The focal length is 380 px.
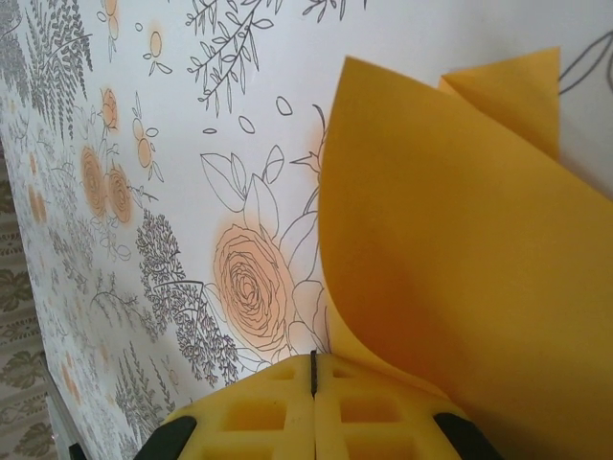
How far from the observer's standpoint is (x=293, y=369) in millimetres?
81

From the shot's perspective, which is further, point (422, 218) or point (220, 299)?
point (220, 299)

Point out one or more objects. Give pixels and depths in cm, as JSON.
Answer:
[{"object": "paper plane", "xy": [460, 269], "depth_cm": 6.2}]

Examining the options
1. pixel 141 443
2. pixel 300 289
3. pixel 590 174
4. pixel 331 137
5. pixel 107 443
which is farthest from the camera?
pixel 107 443

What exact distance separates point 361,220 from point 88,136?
7.34 inches

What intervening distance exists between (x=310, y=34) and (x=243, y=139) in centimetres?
3.4

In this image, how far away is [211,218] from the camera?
0.121 metres

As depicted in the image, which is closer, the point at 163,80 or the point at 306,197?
the point at 306,197

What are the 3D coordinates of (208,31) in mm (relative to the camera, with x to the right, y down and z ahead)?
(-28, -55, 104)

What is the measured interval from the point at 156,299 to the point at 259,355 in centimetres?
7.7

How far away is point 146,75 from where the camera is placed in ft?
0.447

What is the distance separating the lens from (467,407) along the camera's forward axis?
66mm

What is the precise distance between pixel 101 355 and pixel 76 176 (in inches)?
5.30

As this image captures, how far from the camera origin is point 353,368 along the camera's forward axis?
0.080 meters

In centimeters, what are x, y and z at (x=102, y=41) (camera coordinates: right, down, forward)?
(-9.0, -8.1, 16.0)

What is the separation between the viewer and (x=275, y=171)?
0.309 feet

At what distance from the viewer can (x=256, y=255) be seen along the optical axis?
10.7cm

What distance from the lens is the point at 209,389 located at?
0.148 metres
